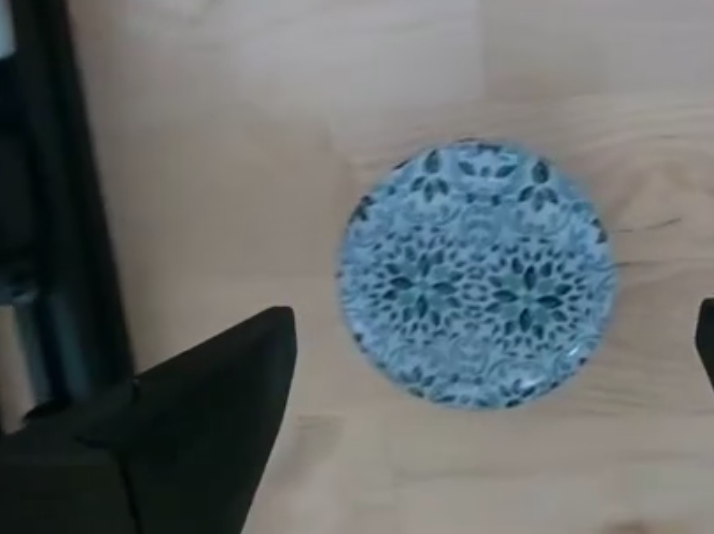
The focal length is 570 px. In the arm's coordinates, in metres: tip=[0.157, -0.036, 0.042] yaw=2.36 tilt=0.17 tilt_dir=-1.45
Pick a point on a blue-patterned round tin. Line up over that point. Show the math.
Blue-patterned round tin: pixel (473, 274)
Spot straight below the gripper: (497, 289)
Offset right in the picture ~ -0.006 m
Offset up in the picture ~ 0.003 m
Picture right, in the arm's axes = (cos(yaw), sin(yaw)) = (cos(2.36), sin(2.36)) = (-0.710, 0.704)
Picture up, in the arm's axes = (-sin(yaw), cos(yaw)) = (-0.704, -0.710)
Move = offset right * picture right + offset up * picture up = -0.006 * (-0.710, 0.704) + 0.003 * (-0.704, -0.710) = (0.002, -0.006) m
Target = tip + move = (0.157, -0.036) + (0.002, -0.006) = (0.159, -0.042) m
Length of the move = sqrt(0.002**2 + (-0.006)**2) = 0.006 m
Lined up before the move (within 0.02 m)? 0.006 < 0.02, so yes
